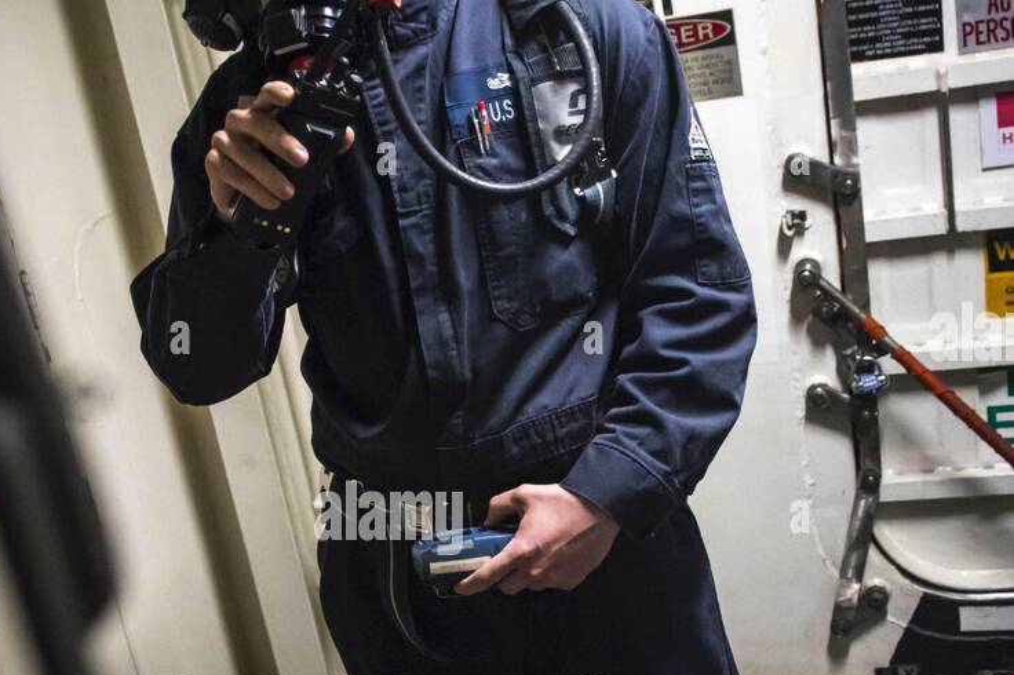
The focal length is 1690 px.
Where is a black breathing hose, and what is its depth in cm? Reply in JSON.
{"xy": [482, 181], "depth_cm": 207.2}
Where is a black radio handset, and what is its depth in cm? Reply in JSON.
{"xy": [313, 124], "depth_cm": 199.0}
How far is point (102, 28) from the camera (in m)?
3.174
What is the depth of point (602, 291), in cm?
217.7
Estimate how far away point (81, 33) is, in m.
3.192
